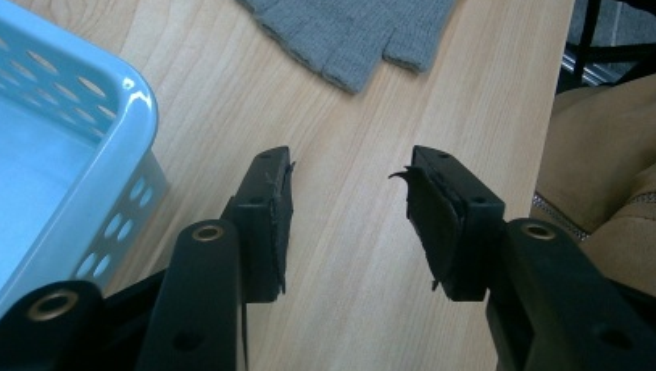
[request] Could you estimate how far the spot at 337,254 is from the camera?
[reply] Roughly 17 cm.
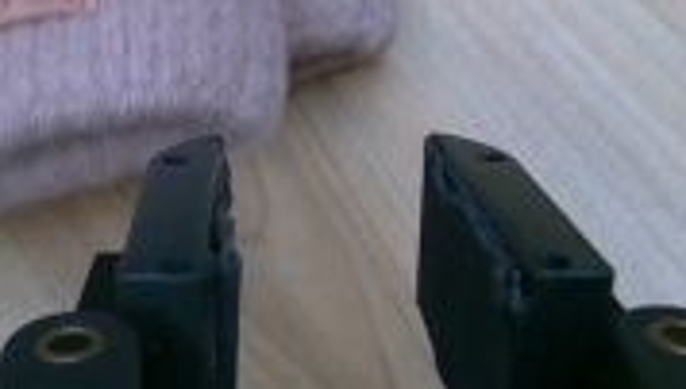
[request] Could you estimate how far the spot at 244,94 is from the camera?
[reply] Roughly 12 cm.
